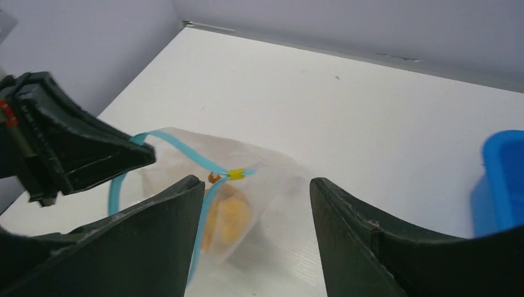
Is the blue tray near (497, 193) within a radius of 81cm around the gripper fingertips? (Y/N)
Y
